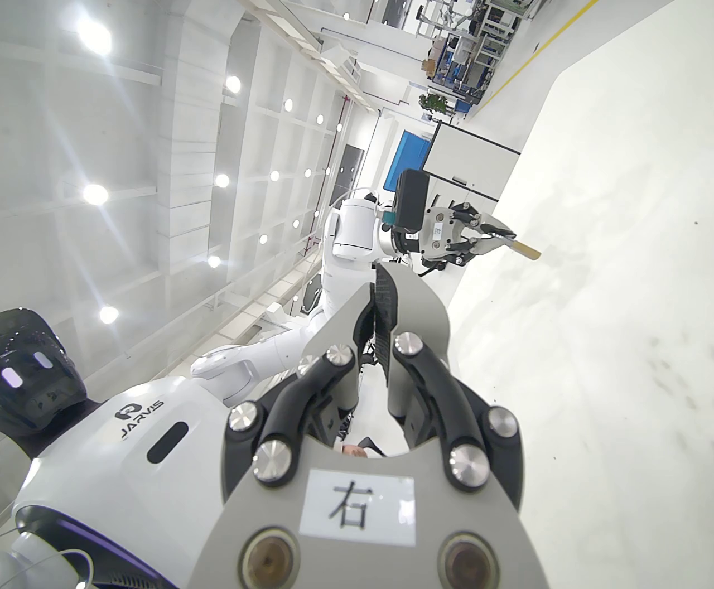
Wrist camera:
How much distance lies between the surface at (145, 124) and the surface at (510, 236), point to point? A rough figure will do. Best guess: 361cm.
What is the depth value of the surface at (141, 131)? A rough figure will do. Close to 254cm.
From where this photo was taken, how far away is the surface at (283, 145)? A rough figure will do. Depth: 468cm.
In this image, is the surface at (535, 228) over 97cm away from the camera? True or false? False.
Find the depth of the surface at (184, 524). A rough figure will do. It's roughly 32cm from the lens.
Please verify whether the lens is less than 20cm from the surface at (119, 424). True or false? False.
